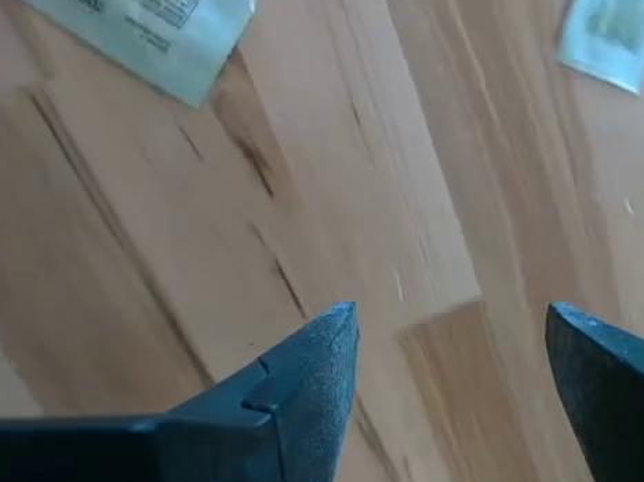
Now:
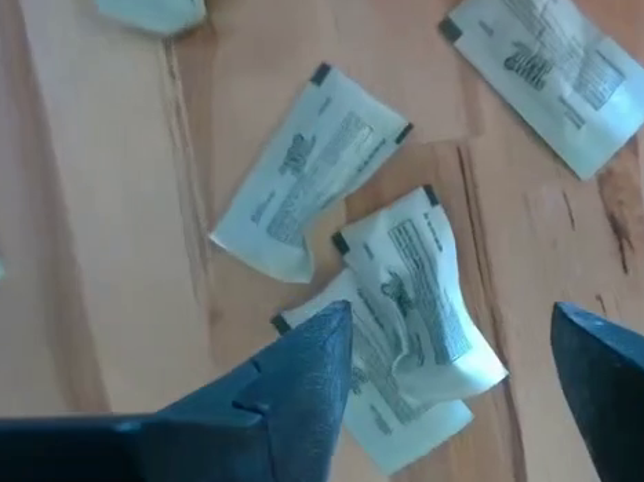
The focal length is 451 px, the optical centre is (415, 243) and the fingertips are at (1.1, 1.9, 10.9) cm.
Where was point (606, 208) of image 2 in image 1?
[229, 133]
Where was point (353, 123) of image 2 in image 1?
out of view
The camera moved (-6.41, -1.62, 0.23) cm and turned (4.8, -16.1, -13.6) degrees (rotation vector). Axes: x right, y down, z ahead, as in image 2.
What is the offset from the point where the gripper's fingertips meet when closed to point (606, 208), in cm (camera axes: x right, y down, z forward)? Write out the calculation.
In image 1: (229, 133)
Lens distortion: small
Corrected for the turn = (229, 133) rotated by (-4.8, 16.1, 13.6) degrees = (390, 155)
Parallax in x = 390 − 606 = -216 px
Pixels from centre = 390 − 415 = -25 px
Depth = (focal length × move right − pixels from centre × move ahead) ÷ parallax = (451 × (-6.41) − (-25) × 0.23) ÷ (-216) = (-2890.91 − (-5.75)) ÷ (-216) = -2885.16 ÷ (-216) = 13.4 cm
Right of the camera = (x − centre x) × depth ÷ focal length = (606 − 415) × 13.4 ÷ 451 = 5.7 cm
Down from the camera = (y − centre y) × depth ÷ focal length = (208 − 243) × 13.4 ÷ 451 = -1.0 cm
Offset = (right, down, depth) − fingertips = (5.7, -1.0, 13.4) − (1.1, 1.9, 10.9) = (4.6, -2.9, 2.5) cm
Between the fingers? no
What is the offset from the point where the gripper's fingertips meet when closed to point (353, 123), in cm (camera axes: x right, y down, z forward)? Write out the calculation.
In image 1: out of view, so can't triangulate
Depth by eye ≈ 13.2 cm
Right of the camera = (x − centre x) × depth ÷ focal length = (353 − 415) × 13.2 ÷ 451 = -1.8 cm
Down from the camera = (y − centre y) × depth ÷ focal length = (123 − 243) × 13.2 ÷ 451 = -3.5 cm
Offset = (right, down, depth) − fingertips = (-1.8, -3.5, 13.2) − (1.1, 1.9, 10.9) = (-2.9, -5.4, 2.3) cm
Between the fingers? no
